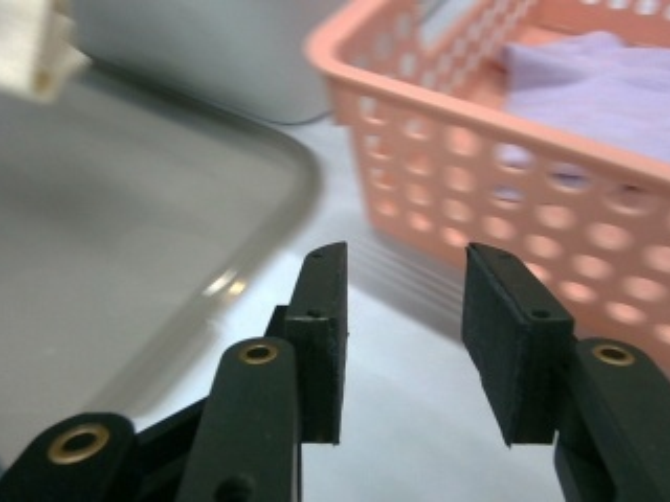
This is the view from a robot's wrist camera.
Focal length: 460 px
Prompt: Depth of the spot at (453,24) from the viewer?
Response: 199 mm

Prompt: Checking: how far is the basket wall at (595,260) from my camera right now?
Response: 127 mm

Prompt: From this vantage point, how far off is the spot at (484,170)?
Response: 128 mm

Prompt: How far back from the lens is the spot at (541,63)?
Response: 222 mm

Prompt: Tell me how far into the scene the spot at (315,413) sits, measured from the camera.
Response: 76 mm

Prompt: What is the distance between the camera and the spot at (585,113)?
Response: 206 mm

Prompt: The spot at (151,298) or the spot at (34,153), which one's closer?
Response: the spot at (151,298)

